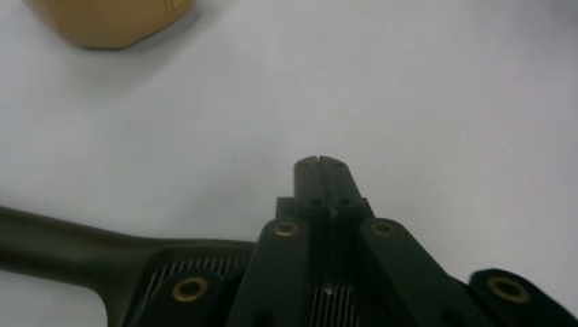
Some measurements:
Q1. Which sits closer to the camera, the spot at x=173, y=67 or the spot at x=543, y=169, in this frame?
[A] the spot at x=543, y=169
[B] the spot at x=173, y=67
A1. [B] the spot at x=173, y=67

Q2. Which sits closer to the camera, the spot at x=83, y=211 or the spot at x=111, y=255, in this frame?
[A] the spot at x=83, y=211
[B] the spot at x=111, y=255
A2. [B] the spot at x=111, y=255

Q3. Which sits closer to the camera, the spot at x=115, y=300 or the spot at x=473, y=156, in this frame?
[A] the spot at x=115, y=300
[B] the spot at x=473, y=156
A3. [A] the spot at x=115, y=300

Q4. Distance of the spot at x=111, y=255 relative to the spot at x=83, y=211?
[A] 4.5 cm
[B] 1.7 cm
[C] 2.8 cm
A4. [A] 4.5 cm

Q5. In this picture, how far from the camera is the spot at x=239, y=275?
[A] 3.6 cm
[B] 6.0 cm
A5. [B] 6.0 cm

